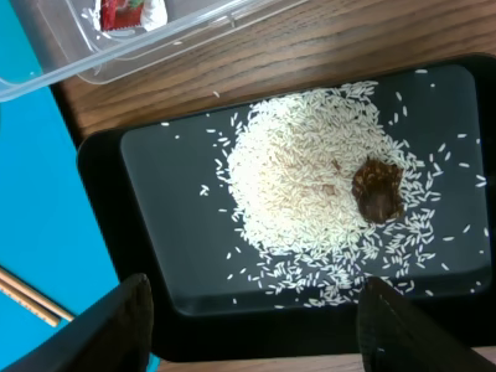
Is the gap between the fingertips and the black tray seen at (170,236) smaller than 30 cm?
Yes
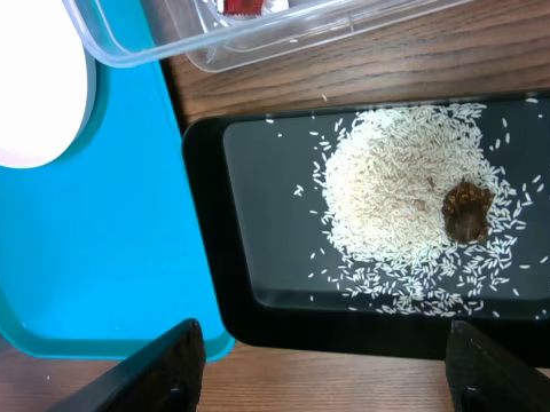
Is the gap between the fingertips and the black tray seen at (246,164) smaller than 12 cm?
No
